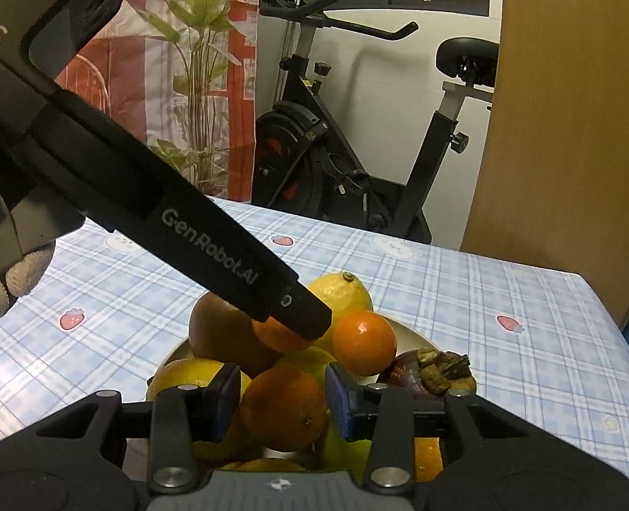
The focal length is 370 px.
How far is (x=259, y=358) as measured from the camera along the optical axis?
0.630 feet

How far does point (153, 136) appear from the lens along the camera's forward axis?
0.978 m

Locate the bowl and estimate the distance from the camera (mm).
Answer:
[408, 329], 256 mm

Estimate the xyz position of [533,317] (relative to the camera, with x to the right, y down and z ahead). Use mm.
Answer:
(227, 59, 329)

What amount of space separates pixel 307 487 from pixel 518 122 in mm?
545

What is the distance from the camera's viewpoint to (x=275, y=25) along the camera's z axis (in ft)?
4.519

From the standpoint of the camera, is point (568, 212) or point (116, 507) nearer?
point (116, 507)

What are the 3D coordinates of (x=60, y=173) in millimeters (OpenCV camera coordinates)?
(-59, -20, 71)

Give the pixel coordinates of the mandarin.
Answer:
[276, 336]

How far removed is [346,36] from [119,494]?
60.10 inches

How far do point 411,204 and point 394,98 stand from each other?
18.88 inches

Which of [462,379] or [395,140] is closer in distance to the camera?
[462,379]

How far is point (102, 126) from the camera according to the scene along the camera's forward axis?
0.236 ft

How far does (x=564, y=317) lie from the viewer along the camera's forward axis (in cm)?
33.6

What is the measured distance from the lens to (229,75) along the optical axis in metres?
1.056

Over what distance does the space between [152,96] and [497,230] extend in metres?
0.938

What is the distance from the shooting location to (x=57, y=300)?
278 millimetres

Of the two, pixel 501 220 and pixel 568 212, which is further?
pixel 501 220

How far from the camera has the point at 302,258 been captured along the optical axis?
38.7 cm
